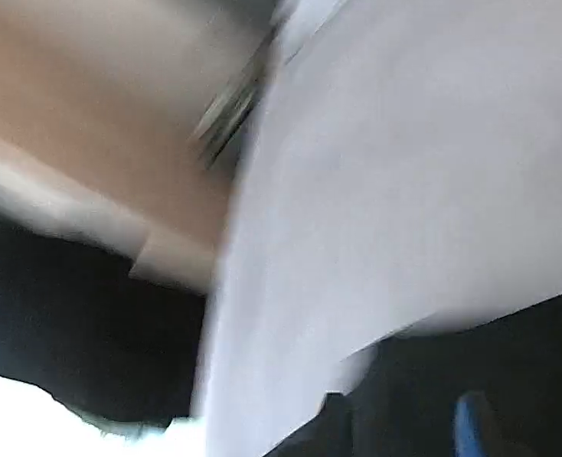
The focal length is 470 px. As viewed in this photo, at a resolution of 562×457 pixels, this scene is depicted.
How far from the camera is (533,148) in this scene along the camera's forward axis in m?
0.283

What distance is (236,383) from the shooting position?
1.660ft

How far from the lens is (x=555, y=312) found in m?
0.191

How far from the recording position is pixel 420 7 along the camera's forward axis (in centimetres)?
62.3

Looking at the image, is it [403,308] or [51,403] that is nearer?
[403,308]

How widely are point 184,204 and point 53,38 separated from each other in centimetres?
107.7

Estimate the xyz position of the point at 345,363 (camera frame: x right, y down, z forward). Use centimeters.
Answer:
(4.6, 9.9, 33.6)

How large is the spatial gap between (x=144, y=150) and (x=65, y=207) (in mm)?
527

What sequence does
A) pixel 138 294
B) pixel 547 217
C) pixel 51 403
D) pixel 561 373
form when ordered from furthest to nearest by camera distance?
1. pixel 138 294
2. pixel 51 403
3. pixel 547 217
4. pixel 561 373

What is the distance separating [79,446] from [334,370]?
2676 mm

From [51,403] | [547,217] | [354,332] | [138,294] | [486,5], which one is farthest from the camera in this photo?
[138,294]

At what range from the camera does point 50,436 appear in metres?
2.353

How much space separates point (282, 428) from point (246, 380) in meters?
0.113

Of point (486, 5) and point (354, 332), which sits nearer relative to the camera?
point (354, 332)

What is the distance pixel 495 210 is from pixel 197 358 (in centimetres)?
107.6

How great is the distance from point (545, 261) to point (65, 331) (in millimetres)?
1119

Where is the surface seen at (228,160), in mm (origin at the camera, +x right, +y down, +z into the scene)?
(-225, -284, 1966)

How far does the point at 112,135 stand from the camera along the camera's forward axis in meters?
1.998

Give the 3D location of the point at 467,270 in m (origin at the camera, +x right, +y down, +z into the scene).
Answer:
(0.116, 0.026, 0.278)

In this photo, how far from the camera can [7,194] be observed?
5.244ft

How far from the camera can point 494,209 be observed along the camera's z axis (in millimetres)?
285

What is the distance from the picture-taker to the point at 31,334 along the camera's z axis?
1.033m

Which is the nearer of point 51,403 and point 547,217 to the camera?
point 547,217
